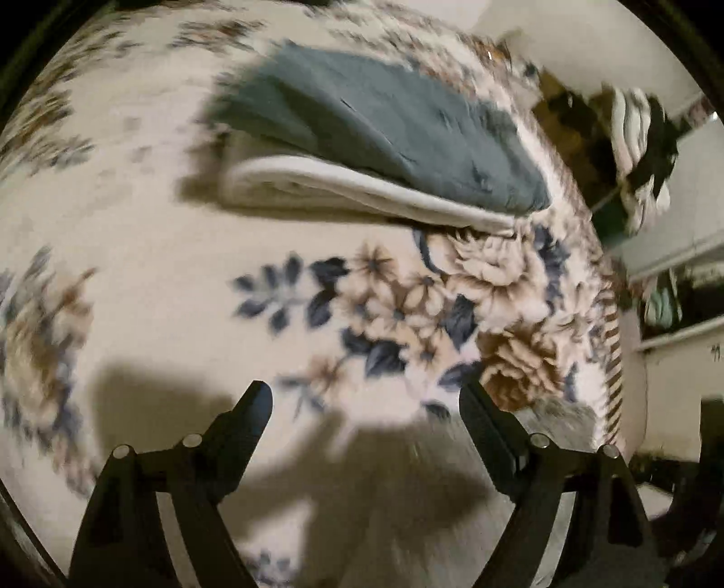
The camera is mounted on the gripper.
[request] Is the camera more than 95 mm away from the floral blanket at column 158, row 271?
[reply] yes
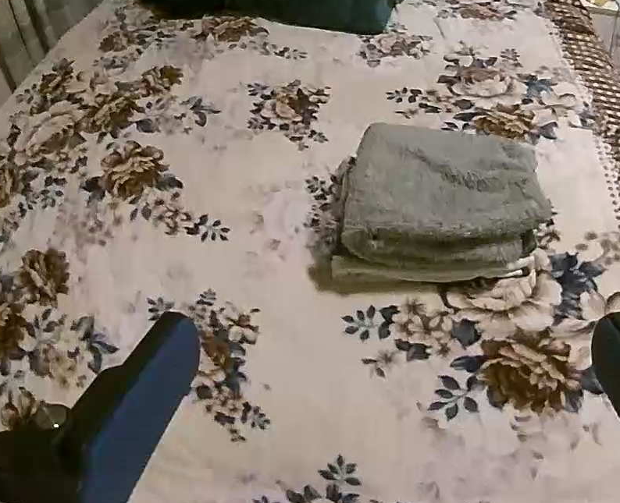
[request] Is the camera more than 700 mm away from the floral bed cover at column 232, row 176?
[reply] yes
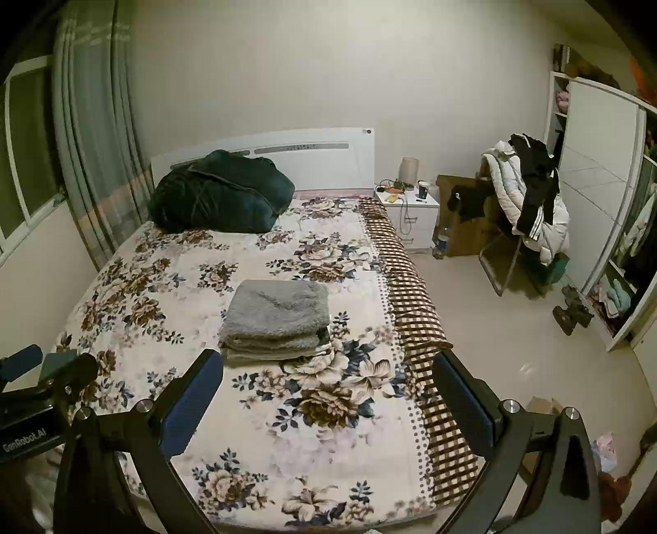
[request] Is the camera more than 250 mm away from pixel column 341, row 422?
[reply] yes
